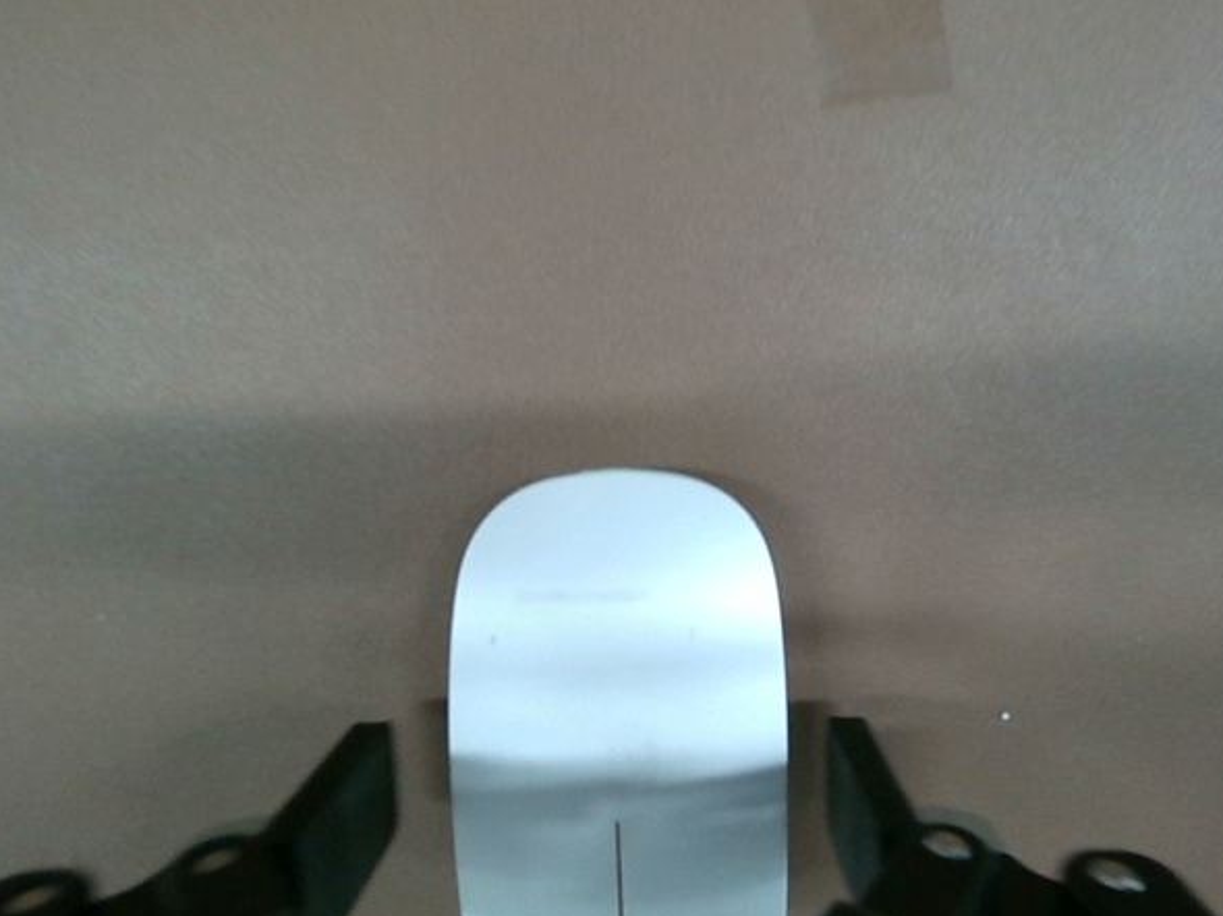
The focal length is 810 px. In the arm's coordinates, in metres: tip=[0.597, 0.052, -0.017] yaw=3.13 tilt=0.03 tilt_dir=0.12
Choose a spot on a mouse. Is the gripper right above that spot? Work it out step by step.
Mouse: at (616, 660)
Going straight down, the gripper lands at: (613, 741)
Error right in the picture ≈ 0.004 m
Error up in the picture ≈ 0.027 m
Picture right, in the arm's axes = (cos(yaw), sin(yaw)) = (cos(3.13), sin(3.13)) = (-1.000, 0.012)
Picture up, in the arm's axes = (-sin(yaw), cos(yaw)) = (-0.012, -1.000)
Move = error right × picture right + error up × picture up = 0.004 × (-1.000, 0.012) + 0.027 × (-0.012, -1.000) = (-0.004, -0.027) m
New position = tip + move = (0.597, 0.052) + (-0.004, -0.027) = (0.593, 0.025) m
Distance to move = √((-0.004)² + (-0.027)²) = 0.027 m
Lined up (within 0.02 m)? 0.027 ≥ 0.02, so no
